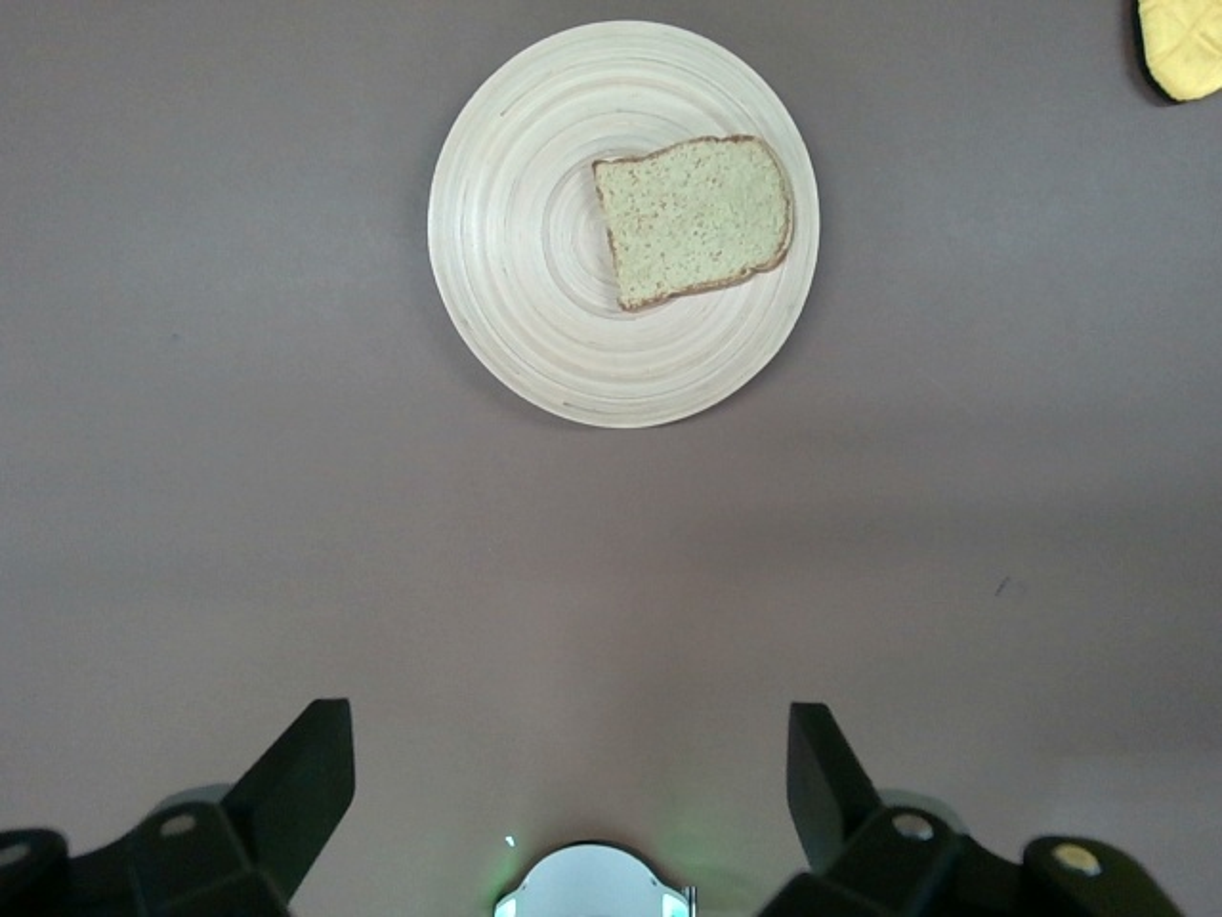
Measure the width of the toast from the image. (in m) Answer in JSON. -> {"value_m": 0.147}
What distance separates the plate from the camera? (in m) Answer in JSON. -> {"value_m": 0.597}
